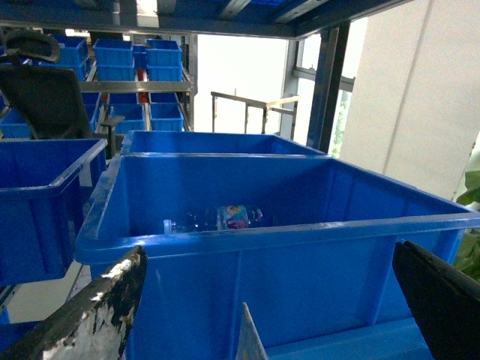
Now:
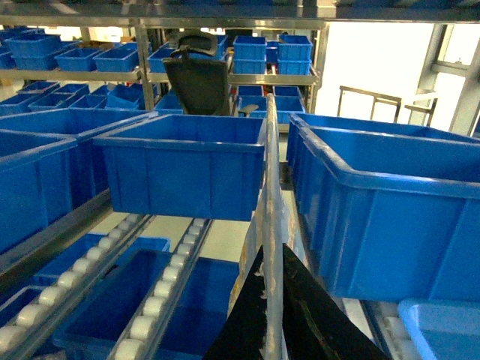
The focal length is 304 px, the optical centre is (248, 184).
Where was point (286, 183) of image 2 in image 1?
hidden
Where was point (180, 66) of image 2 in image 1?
[12, 74]
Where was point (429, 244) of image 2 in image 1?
[211, 302]
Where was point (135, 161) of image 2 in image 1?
out of view
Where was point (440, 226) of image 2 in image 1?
[217, 282]
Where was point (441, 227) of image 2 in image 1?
[219, 283]
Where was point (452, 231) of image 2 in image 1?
[232, 285]
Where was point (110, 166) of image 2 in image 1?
out of view
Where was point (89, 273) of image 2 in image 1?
out of view
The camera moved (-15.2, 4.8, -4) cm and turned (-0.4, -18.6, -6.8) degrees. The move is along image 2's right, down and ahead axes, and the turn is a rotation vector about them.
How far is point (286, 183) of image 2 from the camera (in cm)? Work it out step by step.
Match in image 1: hidden, so can't triangulate
Estimated depth ≈ 75.2 cm
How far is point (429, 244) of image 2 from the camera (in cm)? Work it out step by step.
Match in image 1: (211, 302)
Lens distortion: small
With the camera's turn undone = (211, 302) rotated by (0.4, 18.6, 6.8) degrees = (297, 301)
Shift in x = 297 - 429 = -132 px
Pixels from centre = 297 - 248 = 49 px
Depth = (focal length * move right - pixels from centre * move ahead) / shift = (304 * (-15.2) - 49 * (-4)) / (-132) = (-4620.8 - (-196)) / (-132) = -4424.8 / (-132) = 33.5 cm
